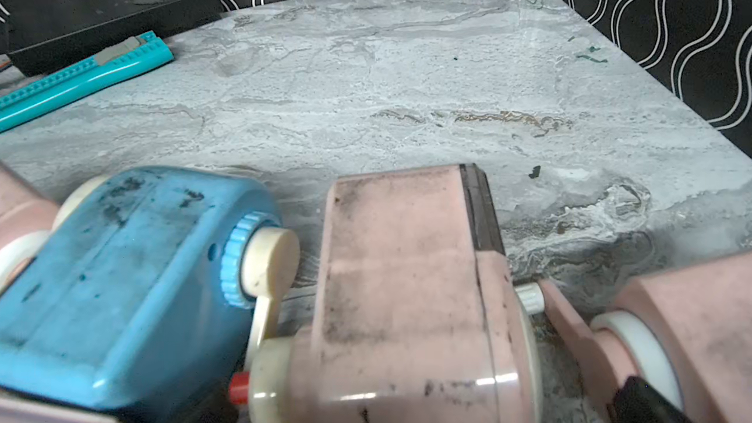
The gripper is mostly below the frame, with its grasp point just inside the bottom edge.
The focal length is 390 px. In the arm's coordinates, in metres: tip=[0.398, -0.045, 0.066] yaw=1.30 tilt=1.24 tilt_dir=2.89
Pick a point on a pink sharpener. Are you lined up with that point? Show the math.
Pink sharpener: pixel (405, 291)
Spot straight below the gripper: (433, 405)
Offset right in the image ≈ -0.008 m
Offset up in the image ≈ 0.026 m
Image right, in the arm's axes = (cos(yaw), sin(yaw)) = (cos(1.30), sin(1.30)) = (0.267, 0.964)
Image up, in the arm's axes = (-sin(yaw), cos(yaw)) = (-0.964, 0.267)
Move = offset right * image right + offset up * image up = -0.008 * (0.267, 0.964) + 0.026 * (-0.964, 0.267) = (-0.027, -0.001) m
Target = tip + move = (0.398, -0.045) + (-0.027, -0.001) = (0.371, -0.046) m
Length of the move = sqrt((-0.027)^2 + (-0.001)^2) = 0.027 m
Lined up (within 0.02 m)? 0.027 >= 0.02, so no
